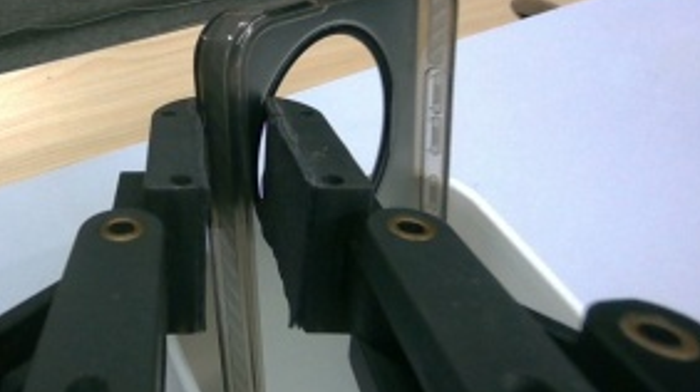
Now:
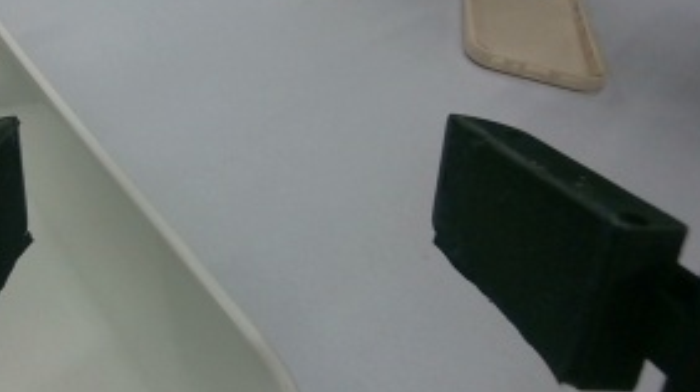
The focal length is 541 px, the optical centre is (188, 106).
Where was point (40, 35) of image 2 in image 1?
hidden
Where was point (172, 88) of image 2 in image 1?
out of view
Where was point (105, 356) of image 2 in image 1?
out of view
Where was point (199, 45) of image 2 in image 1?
hidden
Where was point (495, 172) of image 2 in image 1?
on the gripper
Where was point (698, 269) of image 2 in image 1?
out of view
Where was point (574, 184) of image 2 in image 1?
on the gripper
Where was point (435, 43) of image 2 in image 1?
out of view
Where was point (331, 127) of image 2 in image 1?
out of view
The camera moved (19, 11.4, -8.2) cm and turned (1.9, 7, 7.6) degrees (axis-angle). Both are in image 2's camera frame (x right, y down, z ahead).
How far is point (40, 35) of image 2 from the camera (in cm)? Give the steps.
Same point in image 1: hidden, so can't triangulate
Depth by eye ≈ 33.3 cm
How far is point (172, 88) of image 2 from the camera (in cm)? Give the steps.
Same point in image 1: out of view, so can't triangulate
Depth by eye ≈ 30.7 cm
